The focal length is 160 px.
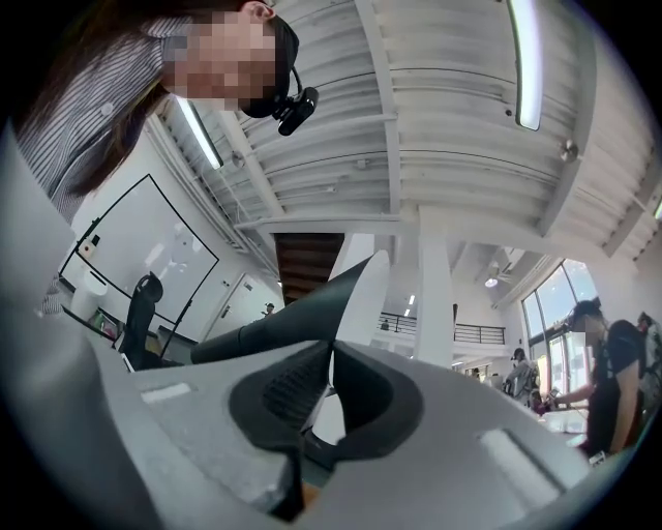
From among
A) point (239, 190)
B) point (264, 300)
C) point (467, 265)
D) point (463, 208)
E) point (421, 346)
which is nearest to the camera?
point (421, 346)

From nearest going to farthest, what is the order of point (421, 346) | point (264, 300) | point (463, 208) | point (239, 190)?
point (421, 346), point (463, 208), point (239, 190), point (264, 300)

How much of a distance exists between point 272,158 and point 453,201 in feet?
7.17

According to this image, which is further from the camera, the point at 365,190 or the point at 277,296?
the point at 277,296

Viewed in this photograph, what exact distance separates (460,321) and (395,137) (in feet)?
23.90

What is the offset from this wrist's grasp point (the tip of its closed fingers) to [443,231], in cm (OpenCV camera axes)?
(105.1, -36.0, 116.4)

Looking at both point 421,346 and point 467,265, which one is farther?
point 467,265

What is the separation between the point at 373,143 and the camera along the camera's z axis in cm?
124.0

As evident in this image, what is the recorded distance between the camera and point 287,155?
1.60m

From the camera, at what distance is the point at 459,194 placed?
1292 mm

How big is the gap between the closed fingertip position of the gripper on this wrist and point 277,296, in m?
4.88

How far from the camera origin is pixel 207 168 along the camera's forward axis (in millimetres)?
2012

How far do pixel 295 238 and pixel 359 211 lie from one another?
3.778ft

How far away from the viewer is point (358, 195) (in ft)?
5.78

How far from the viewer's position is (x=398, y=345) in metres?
5.51

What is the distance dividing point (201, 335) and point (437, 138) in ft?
15.90

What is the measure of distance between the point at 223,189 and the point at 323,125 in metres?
2.28

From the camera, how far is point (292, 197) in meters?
2.09

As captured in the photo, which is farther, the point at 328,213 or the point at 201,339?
the point at 201,339

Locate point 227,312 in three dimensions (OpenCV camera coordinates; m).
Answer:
(-2.434, 1.117, 3.149)

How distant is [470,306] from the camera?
201.93 inches

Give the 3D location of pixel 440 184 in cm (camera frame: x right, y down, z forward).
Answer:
(111.0, -81.4, 131.5)

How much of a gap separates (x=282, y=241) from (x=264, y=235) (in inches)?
14.49

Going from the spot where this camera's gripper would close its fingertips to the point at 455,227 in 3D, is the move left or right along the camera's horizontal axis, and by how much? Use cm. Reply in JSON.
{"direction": "right", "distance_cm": 121.9}

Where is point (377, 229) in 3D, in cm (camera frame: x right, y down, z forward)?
(52.5, -40.4, 175.5)

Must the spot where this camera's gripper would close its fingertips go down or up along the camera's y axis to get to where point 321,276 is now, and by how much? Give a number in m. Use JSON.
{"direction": "down", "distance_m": 0.153}

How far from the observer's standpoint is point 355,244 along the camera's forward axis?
6.511 feet
